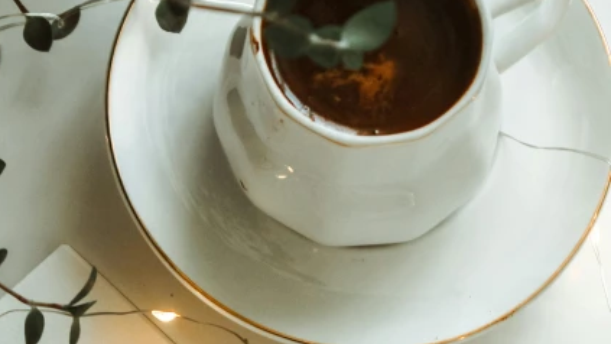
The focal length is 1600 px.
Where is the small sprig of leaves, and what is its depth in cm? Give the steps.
Pixel: (324, 36)
Endpoints: (269, 18), (386, 41)
Span in the image = √((386 - 269)² + (41 - 18)²) = 119 px
Actual span ≈ 2.3 cm
Distance = focal length · actual span / span in the image = 1600 · 2.3 / 119 = 30.9 cm
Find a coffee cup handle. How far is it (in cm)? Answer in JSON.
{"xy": [542, 15], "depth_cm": 37.1}
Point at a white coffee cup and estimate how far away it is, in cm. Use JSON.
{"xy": [379, 166], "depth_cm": 36.5}
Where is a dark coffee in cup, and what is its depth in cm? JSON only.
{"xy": [413, 41], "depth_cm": 38.0}
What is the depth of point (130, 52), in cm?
40.4
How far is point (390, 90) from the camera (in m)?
0.38
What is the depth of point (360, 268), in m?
0.40
